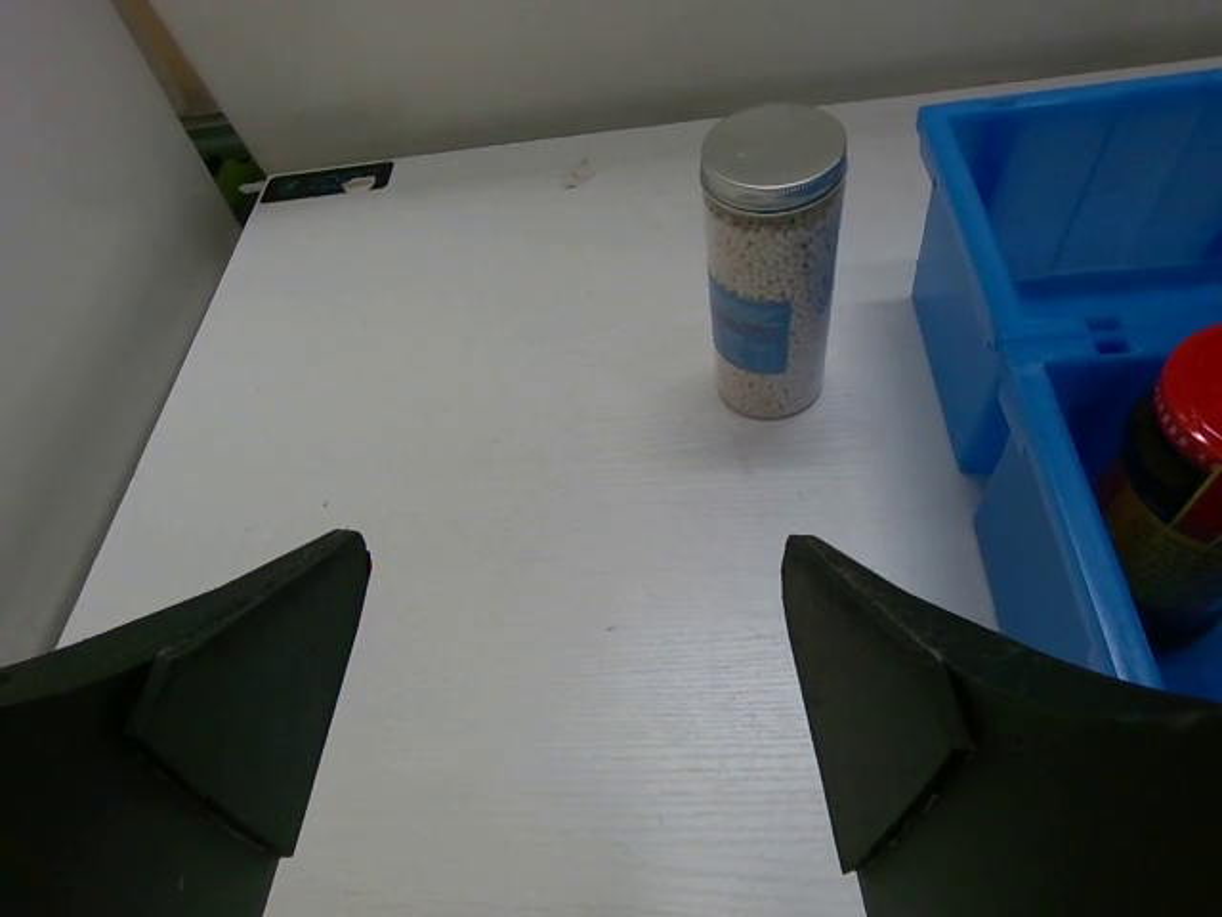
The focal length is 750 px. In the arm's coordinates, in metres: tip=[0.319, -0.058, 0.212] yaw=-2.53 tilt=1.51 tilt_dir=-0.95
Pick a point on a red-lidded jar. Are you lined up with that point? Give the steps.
Red-lidded jar: at (1159, 495)
Spot straight below the gripper: (650, 788)
Offset right in the image: about 0.174 m
Offset up in the image: about 0.059 m
Image right, in the arm's axes = (cos(yaw), sin(yaw)) = (cos(-2.53), sin(-2.53)) = (-0.819, -0.574)
Image up, in the arm's axes = (-sin(yaw), cos(yaw)) = (0.574, -0.819)
Move = offset right * image right + offset up * image up = 0.174 * (-0.819, -0.574) + 0.059 * (0.574, -0.819) = (-0.109, -0.148) m
New position = tip + move = (0.319, -0.058) + (-0.109, -0.148) = (0.210, -0.206) m
Distance to move = sqrt((-0.109)^2 + (-0.148)^2) = 0.184 m
Lined up (within 0.02 m)? 0.184 >= 0.02, so no
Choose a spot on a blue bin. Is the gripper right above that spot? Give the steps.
Blue bin: at (1072, 262)
Spot straight below the gripper: (650, 788)
Offset right in the image: about 0.249 m
Offset up in the image: about 0.264 m
Image right, in the arm's axes = (cos(yaw), sin(yaw)) = (cos(-2.53), sin(-2.53)) = (-0.819, -0.574)
Image up, in the arm's axes = (-sin(yaw), cos(yaw)) = (0.574, -0.819)
Move = offset right * image right + offset up * image up = 0.249 * (-0.819, -0.574) + 0.264 * (0.574, -0.819) = (-0.052, -0.359) m
New position = tip + move = (0.319, -0.058) + (-0.052, -0.359) = (0.267, -0.417) m
Distance to move = sqrt((-0.052)^2 + (-0.359)^2) = 0.363 m
Lined up (within 0.02 m)? 0.363 >= 0.02, so no
